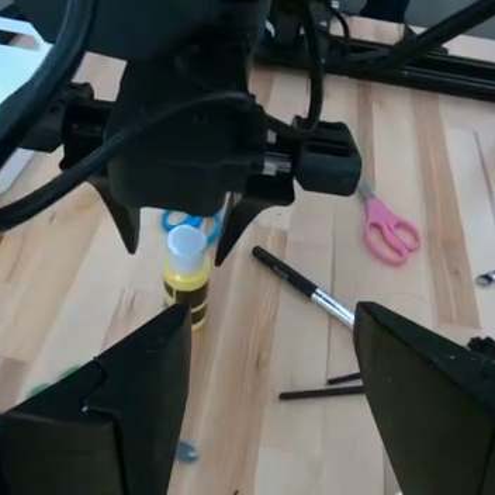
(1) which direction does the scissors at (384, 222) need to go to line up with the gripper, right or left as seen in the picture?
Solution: left
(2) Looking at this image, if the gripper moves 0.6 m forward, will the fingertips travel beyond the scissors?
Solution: Yep.
